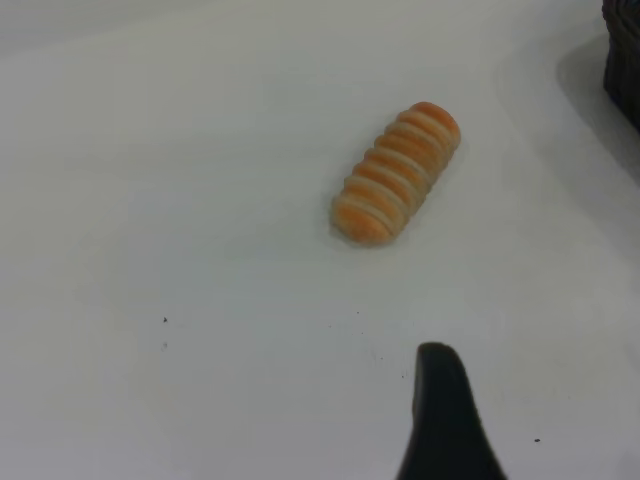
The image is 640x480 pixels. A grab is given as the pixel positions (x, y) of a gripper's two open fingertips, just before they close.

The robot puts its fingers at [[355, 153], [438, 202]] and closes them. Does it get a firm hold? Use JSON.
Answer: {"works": true}

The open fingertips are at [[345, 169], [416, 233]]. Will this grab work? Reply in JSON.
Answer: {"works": true}

